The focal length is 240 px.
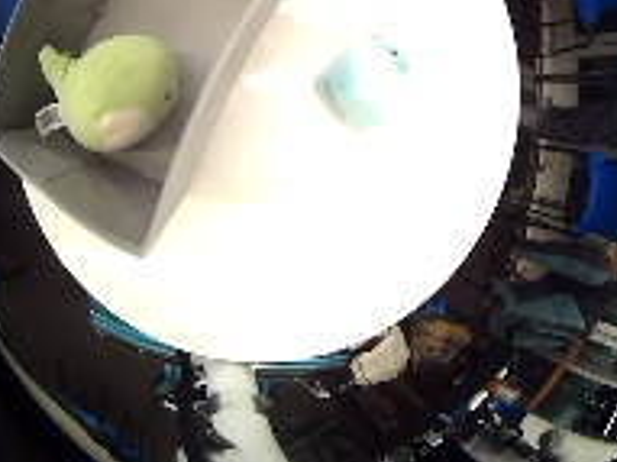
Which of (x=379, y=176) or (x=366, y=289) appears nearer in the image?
(x=379, y=176)

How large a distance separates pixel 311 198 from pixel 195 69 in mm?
242

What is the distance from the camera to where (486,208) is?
1.651 feet

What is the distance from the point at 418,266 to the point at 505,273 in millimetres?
2316

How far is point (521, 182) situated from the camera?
1.691 m

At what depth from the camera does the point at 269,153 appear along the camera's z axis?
0.330 metres

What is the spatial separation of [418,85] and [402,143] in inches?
4.35

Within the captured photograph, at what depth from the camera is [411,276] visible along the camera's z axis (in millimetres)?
508

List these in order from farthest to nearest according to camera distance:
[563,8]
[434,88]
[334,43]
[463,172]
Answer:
[563,8], [463,172], [434,88], [334,43]

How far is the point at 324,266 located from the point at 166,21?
0.430m

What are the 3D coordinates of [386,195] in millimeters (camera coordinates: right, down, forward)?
(132, -56, 408)

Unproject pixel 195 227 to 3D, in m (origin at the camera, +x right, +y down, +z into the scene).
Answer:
(-0.160, 0.005, 0.353)

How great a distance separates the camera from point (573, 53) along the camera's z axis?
94.1 cm

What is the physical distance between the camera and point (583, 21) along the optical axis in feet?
1.171

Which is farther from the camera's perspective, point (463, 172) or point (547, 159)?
point (547, 159)

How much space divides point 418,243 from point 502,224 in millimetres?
1906

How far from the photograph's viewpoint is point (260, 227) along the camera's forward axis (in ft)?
1.234

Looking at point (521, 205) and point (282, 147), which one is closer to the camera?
point (282, 147)

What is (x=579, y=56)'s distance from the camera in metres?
0.903

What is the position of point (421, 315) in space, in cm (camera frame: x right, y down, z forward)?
(60.4, 53.1, 136.7)

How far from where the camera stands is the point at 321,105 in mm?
314

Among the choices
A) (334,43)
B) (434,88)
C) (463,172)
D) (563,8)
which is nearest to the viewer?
(334,43)

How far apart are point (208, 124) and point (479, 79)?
0.518 metres
